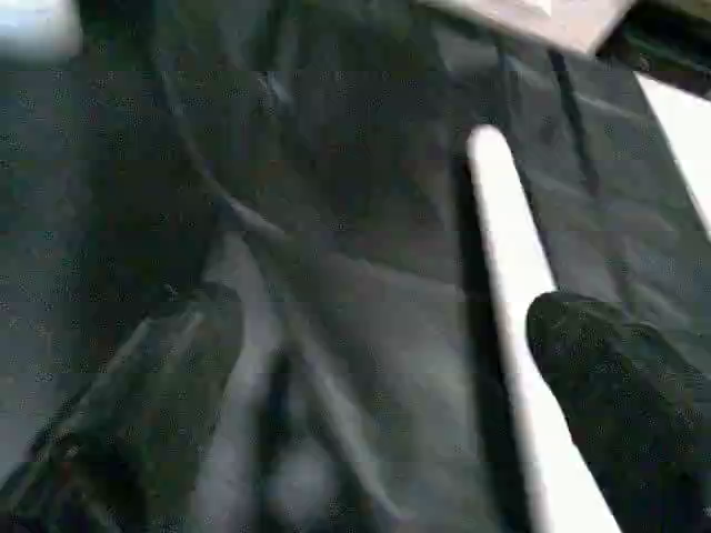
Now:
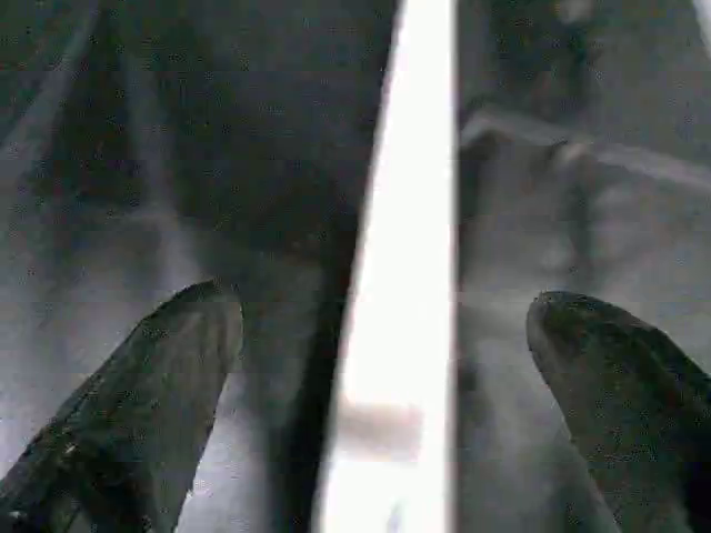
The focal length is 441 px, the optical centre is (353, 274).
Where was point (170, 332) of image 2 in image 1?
on the gripper
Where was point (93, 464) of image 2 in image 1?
on the gripper
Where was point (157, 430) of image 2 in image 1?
on the gripper
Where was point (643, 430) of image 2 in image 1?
on the gripper
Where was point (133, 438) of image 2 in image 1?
on the gripper
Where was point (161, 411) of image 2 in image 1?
on the gripper
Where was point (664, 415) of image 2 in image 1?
on the gripper
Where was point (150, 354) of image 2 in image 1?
on the gripper
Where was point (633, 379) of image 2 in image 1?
on the gripper
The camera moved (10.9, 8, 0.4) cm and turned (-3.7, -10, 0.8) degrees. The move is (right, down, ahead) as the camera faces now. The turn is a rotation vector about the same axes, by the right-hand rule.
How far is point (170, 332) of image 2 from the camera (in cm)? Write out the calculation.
Match in image 1: it moves with the camera, so can't triangulate
Depth: about 7.5 cm
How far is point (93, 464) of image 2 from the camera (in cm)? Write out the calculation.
Match in image 1: it moves with the camera, so can't triangulate
Depth: about 5.5 cm
